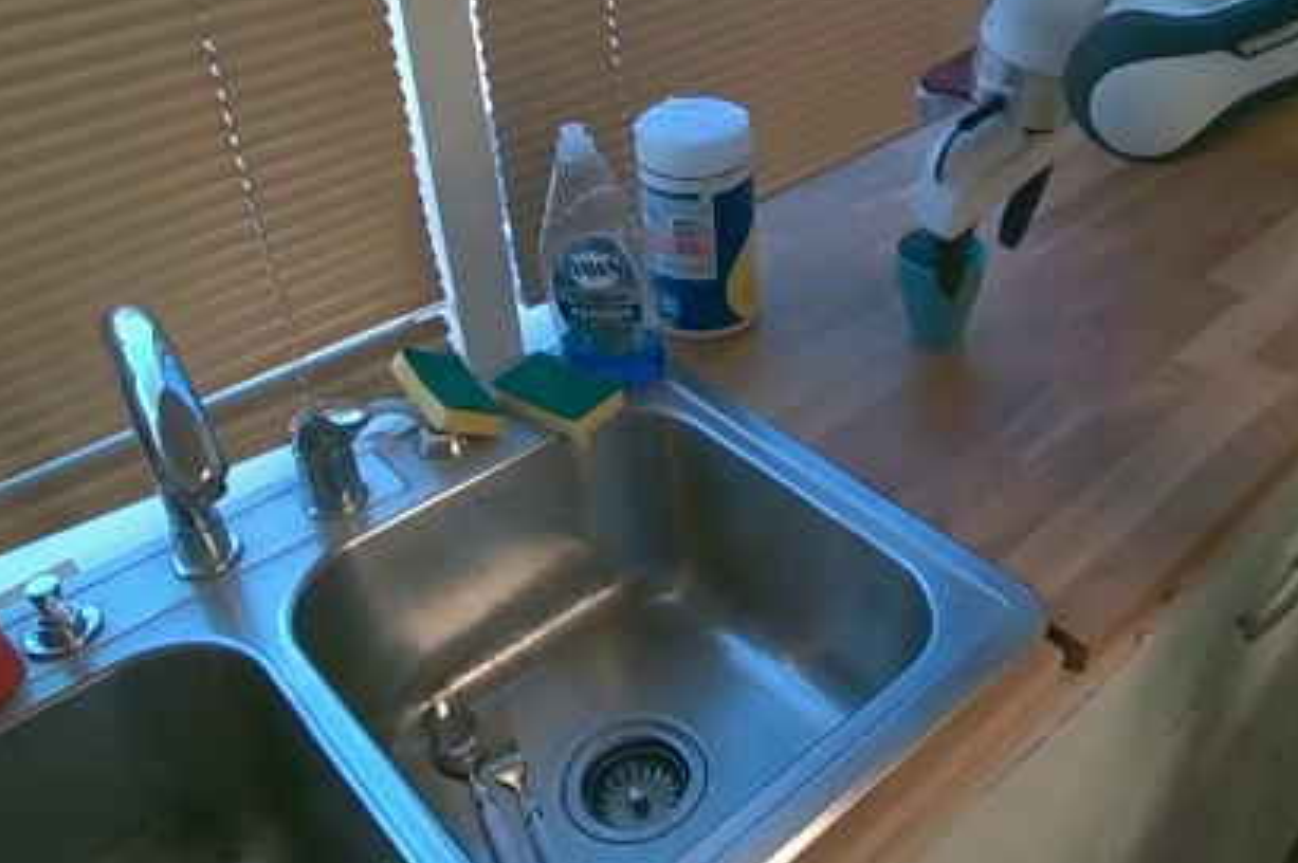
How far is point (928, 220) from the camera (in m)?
0.915
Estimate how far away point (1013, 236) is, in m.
1.064
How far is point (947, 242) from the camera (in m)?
0.978
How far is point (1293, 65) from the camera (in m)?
0.715
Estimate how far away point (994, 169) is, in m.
0.922
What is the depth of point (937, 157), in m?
0.875
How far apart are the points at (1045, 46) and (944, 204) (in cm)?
12.9
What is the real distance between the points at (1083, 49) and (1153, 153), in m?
0.075
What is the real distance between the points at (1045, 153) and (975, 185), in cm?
9.8
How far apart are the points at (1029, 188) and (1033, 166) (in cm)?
5.8
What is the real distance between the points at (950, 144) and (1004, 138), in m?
0.050
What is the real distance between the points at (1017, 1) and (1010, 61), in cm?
4.5
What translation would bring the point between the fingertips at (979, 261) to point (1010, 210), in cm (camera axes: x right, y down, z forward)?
2.7, -4.2, 0.5
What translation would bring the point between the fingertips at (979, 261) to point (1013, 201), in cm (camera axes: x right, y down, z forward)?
2.8, -4.9, -0.3
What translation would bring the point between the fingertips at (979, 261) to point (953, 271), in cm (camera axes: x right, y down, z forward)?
-2.7, 0.7, -5.3
